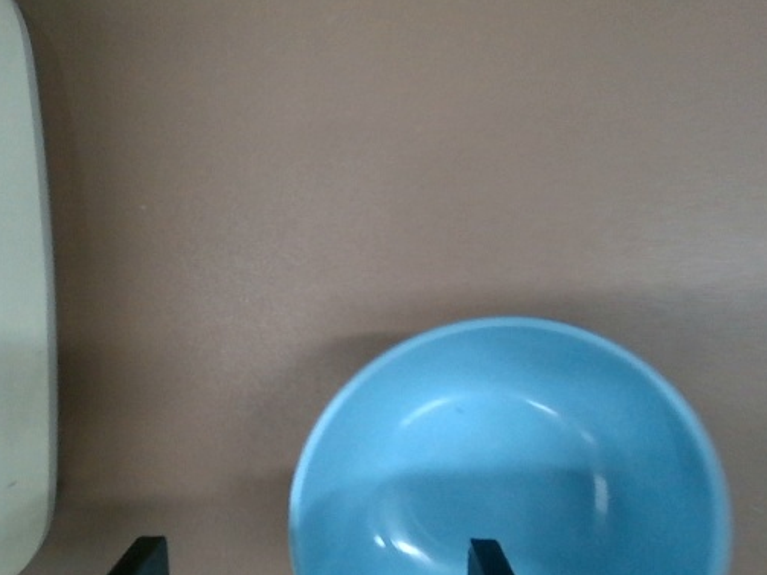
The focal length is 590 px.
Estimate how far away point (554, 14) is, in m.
0.227
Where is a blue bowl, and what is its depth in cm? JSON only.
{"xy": [523, 433], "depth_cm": 21.8}
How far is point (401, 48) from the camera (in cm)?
23.0
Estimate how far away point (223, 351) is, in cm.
23.9
